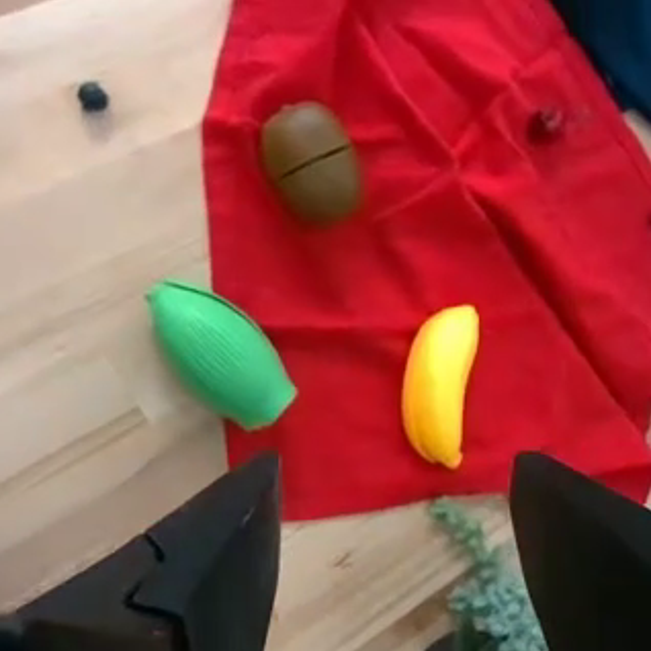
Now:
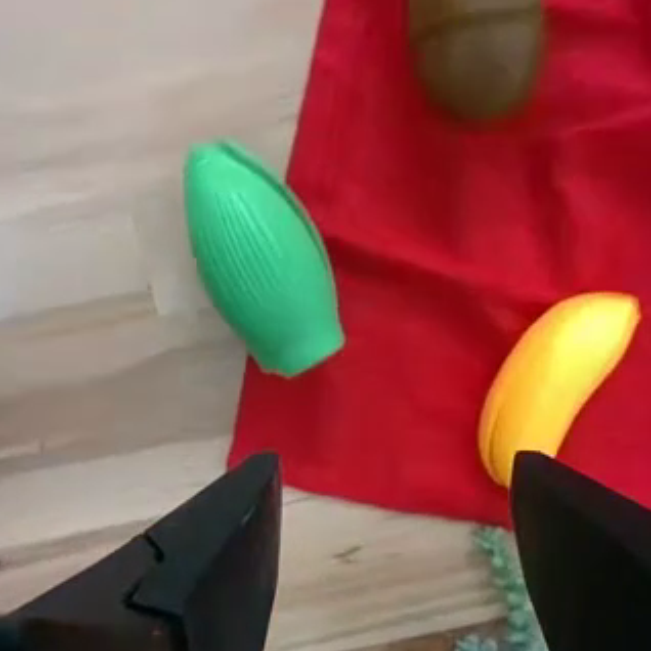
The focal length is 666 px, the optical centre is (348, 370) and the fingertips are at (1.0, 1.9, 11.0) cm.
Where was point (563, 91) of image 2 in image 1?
[378, 187]
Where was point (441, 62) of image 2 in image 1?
[299, 189]
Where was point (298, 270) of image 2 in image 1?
[251, 348]
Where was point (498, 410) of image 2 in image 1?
[413, 408]
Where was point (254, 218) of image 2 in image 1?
[212, 320]
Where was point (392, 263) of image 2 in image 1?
[306, 331]
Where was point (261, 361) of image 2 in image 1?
[243, 422]
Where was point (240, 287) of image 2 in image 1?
[214, 372]
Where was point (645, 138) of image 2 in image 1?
[438, 202]
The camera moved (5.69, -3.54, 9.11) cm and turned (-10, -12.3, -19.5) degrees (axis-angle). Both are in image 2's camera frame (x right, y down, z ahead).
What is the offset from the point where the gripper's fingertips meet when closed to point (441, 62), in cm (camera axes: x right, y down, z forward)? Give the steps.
Same point in image 1: (299, 189)
Lens distortion: small
Without the rotation = (299, 189) rotated by (10, 12.3, 19.5) degrees = (532, 73)
Shift in x = 532 − 441 = 91 px
Pixels from centre = 532 − 348 = 184 px
Depth = (focal length × move right − pixels from centre × move ahead) / shift = (666 × 5.69 − 184 × 9.11) / 91 = (3789.54 − 1676.24) / 91 = 2113.3 / 91 = 23.2 cm
Right of the camera = (x − centre x) × depth / focal length = (441 − 348) × 23.2 / 666 = 3.2 cm
Down from the camera = (y − centre y) × depth / focal length = (62 − 370) × 23.2 / 666 = -10.7 cm
Offset = (right, down, depth) − fingertips = (3.2, -10.7, 23.2) − (1.0, 1.9, 11.0) = (2.2, -12.6, 12.2) cm
If I closed now, would that point be between the fingertips? no
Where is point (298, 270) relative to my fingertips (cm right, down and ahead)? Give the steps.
Same point in image 1: (251, 348)
Lens distortion: small
Without the rotation = (251, 348) rotated by (10, 12.3, 19.5) degrees = (425, 225)
Shift in x = 425 − 298 = 127 px
Pixels from centre = 425 − 348 = 77 px
Depth = (focal length × move right − pixels from centre × move ahead) / shift = (666 × 5.69 − 77 × 9.11) / 127 = (3789.54 − 701.47) / 127 = 3088.07 / 127 = 24.3 cm
Right of the camera = (x − centre x) × depth / focal length = (298 − 348) × 24.3 / 666 = -1.8 cm
Down from the camera = (y − centre y) × depth / focal length = (270 − 370) × 24.3 / 666 = -3.6 cm
Offset = (right, down, depth) − fingertips = (-1.8, -3.6, 24.3) − (1.0, 1.9, 11.0) = (-2.8, -5.5, 13.3) cm
If I closed now, would that point be between the fingertips? no
